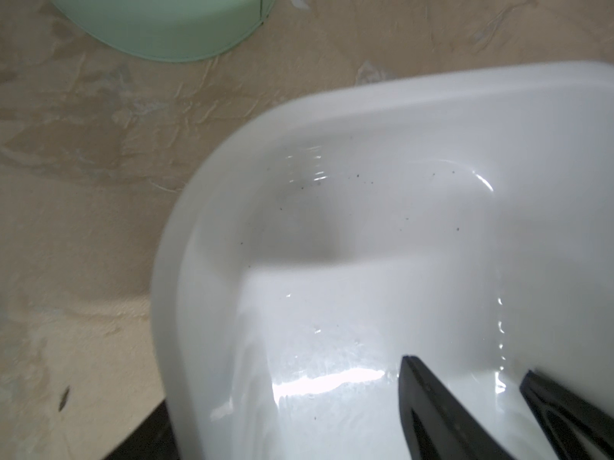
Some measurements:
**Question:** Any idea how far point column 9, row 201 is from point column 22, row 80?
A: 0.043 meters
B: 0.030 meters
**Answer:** A

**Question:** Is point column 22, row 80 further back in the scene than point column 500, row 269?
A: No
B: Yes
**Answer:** A

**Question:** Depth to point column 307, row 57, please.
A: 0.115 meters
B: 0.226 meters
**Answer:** A

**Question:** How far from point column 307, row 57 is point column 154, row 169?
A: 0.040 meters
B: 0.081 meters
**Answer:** B

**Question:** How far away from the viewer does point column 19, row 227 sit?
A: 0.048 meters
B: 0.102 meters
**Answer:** B

